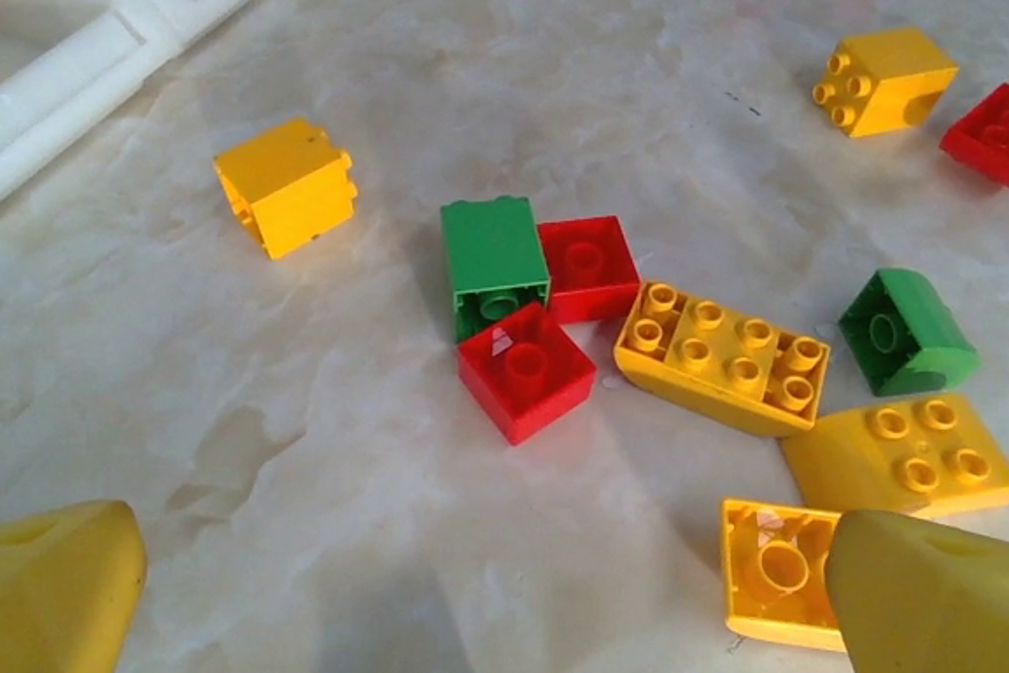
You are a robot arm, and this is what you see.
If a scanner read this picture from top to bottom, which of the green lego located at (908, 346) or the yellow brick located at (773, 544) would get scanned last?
the yellow brick
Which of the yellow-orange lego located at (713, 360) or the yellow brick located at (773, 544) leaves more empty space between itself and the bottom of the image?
the yellow-orange lego
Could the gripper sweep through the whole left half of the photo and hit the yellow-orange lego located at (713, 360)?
no
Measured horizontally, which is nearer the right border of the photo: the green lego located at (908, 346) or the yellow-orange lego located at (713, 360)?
the green lego
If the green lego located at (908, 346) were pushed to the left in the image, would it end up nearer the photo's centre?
yes
